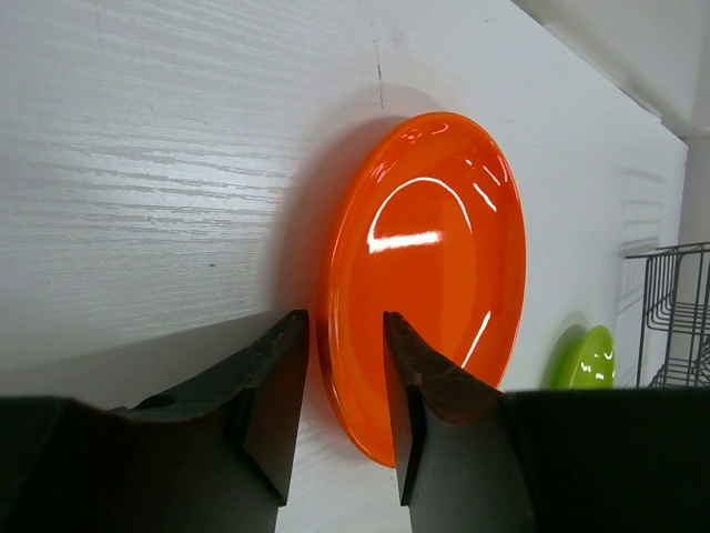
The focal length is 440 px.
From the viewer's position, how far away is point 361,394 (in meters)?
0.168

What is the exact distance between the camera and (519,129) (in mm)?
259

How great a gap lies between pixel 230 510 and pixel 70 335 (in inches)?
2.35

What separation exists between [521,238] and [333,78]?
135mm

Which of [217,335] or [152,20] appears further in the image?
[217,335]

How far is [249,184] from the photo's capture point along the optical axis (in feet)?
0.431

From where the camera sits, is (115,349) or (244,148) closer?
(115,349)

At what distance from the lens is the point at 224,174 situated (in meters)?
0.125

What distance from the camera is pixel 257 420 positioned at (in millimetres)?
87

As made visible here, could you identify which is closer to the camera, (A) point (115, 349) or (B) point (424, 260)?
(A) point (115, 349)

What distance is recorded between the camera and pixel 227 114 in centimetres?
12.4

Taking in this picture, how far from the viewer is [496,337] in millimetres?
232

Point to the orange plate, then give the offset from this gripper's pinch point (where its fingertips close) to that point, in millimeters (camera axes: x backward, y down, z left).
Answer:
(433,255), offset (-43, -24, -39)

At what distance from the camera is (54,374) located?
100mm

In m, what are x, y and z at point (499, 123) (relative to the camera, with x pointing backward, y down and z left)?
(-0.241, -0.083, -0.079)

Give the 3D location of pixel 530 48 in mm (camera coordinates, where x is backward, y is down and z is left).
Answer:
(-259, -135, -104)

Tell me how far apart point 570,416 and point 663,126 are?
0.720m

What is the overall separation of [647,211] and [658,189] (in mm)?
61
